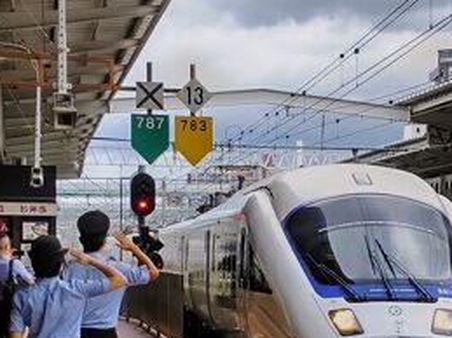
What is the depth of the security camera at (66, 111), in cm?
1184.4
